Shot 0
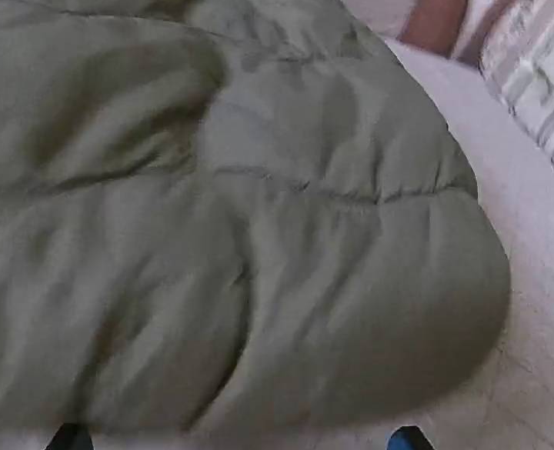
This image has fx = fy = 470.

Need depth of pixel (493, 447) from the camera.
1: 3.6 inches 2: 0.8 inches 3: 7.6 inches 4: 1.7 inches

3: 7.6 inches

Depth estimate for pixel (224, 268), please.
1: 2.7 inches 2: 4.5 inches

2: 4.5 inches

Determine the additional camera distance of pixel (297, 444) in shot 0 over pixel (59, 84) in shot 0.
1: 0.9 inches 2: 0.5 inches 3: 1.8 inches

3: 1.8 inches

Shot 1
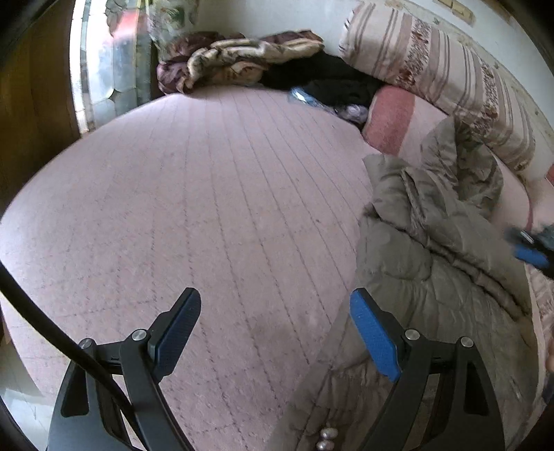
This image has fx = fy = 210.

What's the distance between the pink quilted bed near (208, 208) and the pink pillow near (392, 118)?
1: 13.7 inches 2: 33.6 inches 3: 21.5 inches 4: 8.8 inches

3: 21.5 inches

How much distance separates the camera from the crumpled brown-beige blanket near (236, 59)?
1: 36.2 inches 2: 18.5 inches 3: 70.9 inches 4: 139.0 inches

2: 18.5 inches

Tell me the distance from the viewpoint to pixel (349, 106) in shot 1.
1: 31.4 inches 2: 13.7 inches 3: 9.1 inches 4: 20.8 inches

4: 20.8 inches

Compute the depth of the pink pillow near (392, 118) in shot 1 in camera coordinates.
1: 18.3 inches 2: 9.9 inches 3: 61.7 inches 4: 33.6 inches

1: 18.3 inches

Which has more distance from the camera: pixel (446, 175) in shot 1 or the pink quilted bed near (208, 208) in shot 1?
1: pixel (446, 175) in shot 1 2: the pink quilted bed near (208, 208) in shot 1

1: pixel (446, 175) in shot 1

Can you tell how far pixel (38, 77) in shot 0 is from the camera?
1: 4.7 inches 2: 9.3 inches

1: 4.7 inches

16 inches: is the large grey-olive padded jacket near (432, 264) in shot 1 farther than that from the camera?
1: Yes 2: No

2: No

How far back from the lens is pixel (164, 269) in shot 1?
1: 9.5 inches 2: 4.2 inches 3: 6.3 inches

3: 6.3 inches

